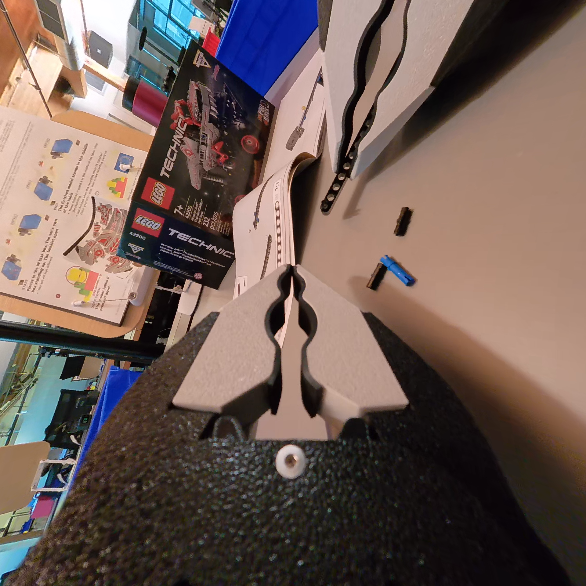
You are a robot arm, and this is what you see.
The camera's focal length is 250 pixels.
The box at (203, 177) or the open instruction booklet at (269, 222): which one is farther away from the camera?
Options: the box | the open instruction booklet
-> the box
Is pixel (19, 441) nearer than 190 cm to the camera or not?
Options: No | Yes
-> No
Which one's further back, the instruction sheet at (63, 206) or pixel (31, 10)?
Options: pixel (31, 10) | the instruction sheet at (63, 206)
-> pixel (31, 10)
Any idea how far the open instruction booklet at (269, 222) is from the instruction sheet at (63, 206)?
Options: 80 cm | 38 cm
-> 38 cm
